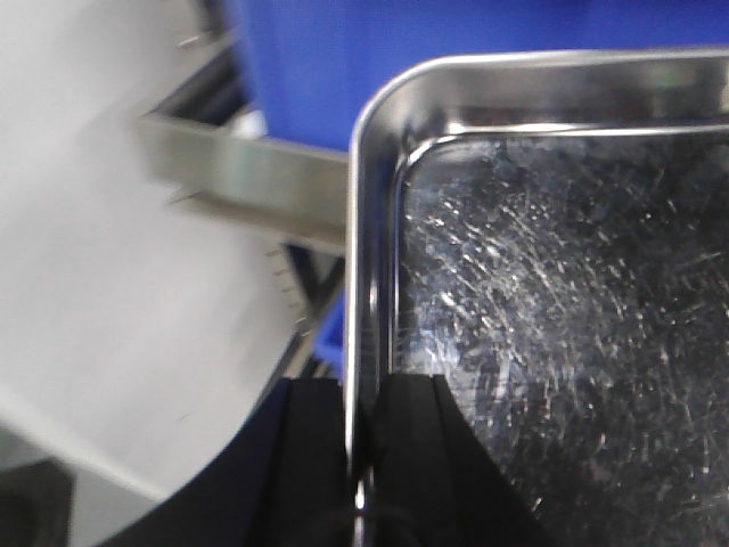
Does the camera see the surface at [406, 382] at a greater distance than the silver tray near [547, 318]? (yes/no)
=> no
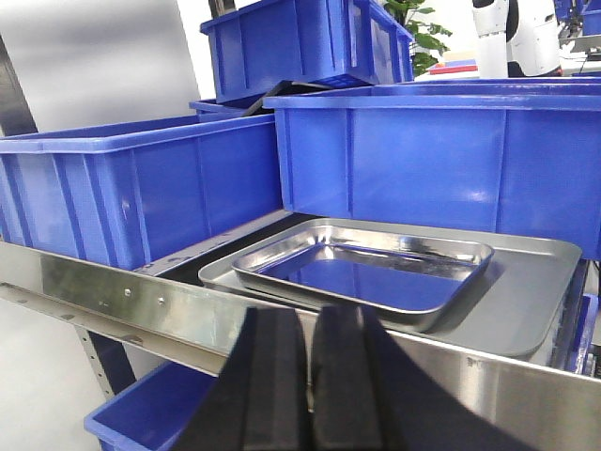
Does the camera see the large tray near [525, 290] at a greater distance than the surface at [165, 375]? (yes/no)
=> no
